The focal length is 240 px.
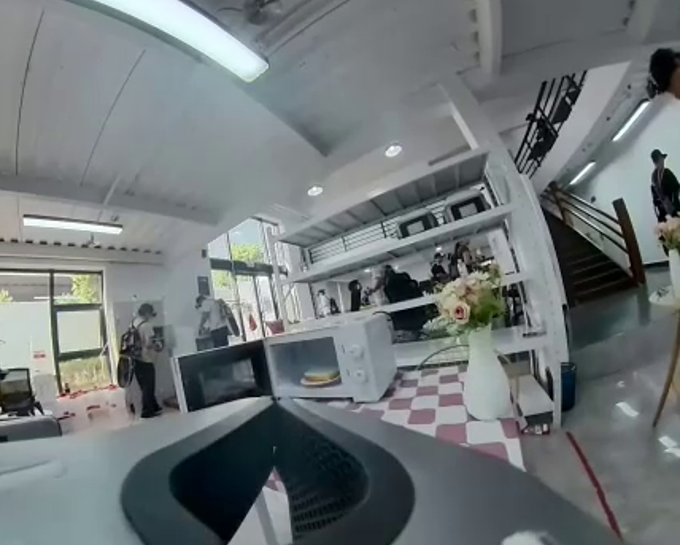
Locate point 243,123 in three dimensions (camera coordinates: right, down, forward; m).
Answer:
(-0.827, -1.416, 1.929)

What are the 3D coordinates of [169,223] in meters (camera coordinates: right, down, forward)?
(-2.589, -0.808, 3.080)

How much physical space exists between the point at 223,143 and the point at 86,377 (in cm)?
409.9

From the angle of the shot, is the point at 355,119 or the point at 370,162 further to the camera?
the point at 370,162

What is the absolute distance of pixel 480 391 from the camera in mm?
475

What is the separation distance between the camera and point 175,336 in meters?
3.107

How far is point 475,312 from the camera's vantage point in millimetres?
466

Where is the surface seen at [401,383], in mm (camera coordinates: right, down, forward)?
(228, 386, 820)

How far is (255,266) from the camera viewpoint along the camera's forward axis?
217.90 inches

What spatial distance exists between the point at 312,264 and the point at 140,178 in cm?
219.9

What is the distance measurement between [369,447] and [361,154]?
9.108ft

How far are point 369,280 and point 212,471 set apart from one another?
375.9cm

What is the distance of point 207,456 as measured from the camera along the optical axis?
0.055 meters

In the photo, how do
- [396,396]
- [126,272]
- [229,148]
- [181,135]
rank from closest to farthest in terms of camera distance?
[396,396] < [181,135] < [229,148] < [126,272]

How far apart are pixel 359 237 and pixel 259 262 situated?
12.577 feet

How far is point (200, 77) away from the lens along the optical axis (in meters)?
1.299

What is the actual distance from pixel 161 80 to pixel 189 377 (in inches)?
78.08

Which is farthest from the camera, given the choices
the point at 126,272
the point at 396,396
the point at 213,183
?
the point at 126,272

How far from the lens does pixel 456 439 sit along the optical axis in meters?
0.419

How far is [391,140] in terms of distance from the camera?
93.37 inches

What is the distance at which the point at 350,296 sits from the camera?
3.554m

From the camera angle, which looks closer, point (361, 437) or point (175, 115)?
point (361, 437)

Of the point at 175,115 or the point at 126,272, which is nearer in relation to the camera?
the point at 175,115
